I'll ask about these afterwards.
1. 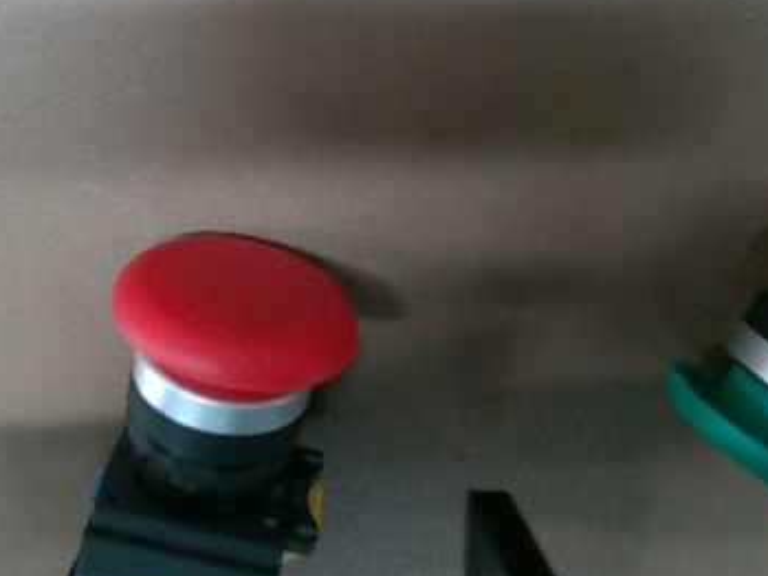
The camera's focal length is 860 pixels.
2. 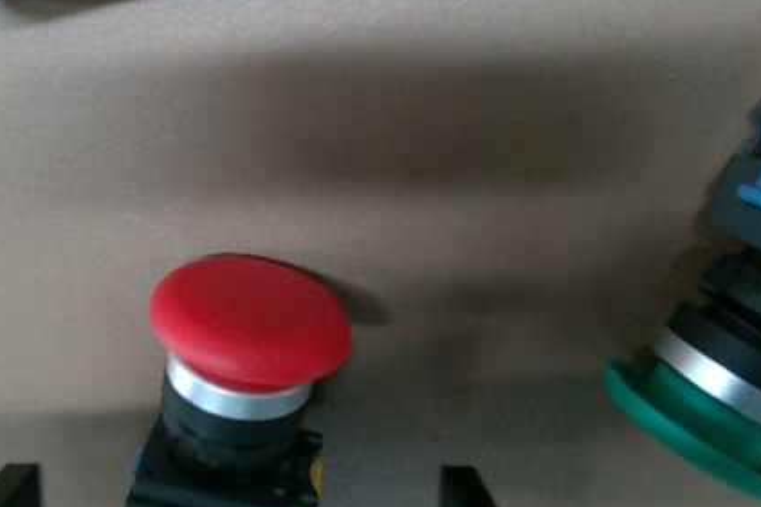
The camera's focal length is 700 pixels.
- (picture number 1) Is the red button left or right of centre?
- left
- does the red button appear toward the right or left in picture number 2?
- left
